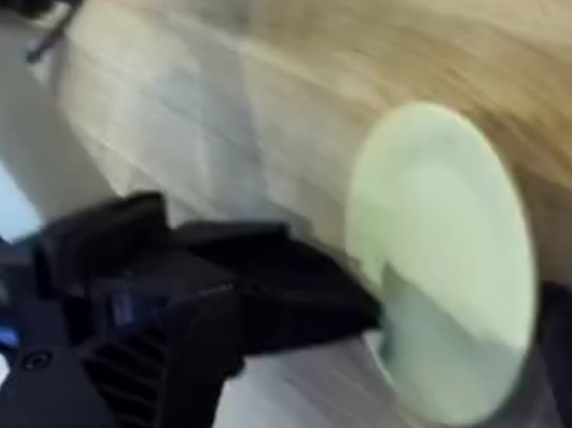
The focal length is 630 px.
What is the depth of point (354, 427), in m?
0.284
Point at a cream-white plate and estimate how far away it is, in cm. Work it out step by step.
Pixel: (439, 252)
Edge pixels: (404, 106), (483, 422)
Span in the image = √((483 − 404)² + (422 − 106)²) = 326 px
True span ≈ 11.5 cm
Distance = focal length × true span / span in the image = 630 × 11.5 / 326 = 22.2 cm
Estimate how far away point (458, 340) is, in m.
0.224
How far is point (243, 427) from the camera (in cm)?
33.2
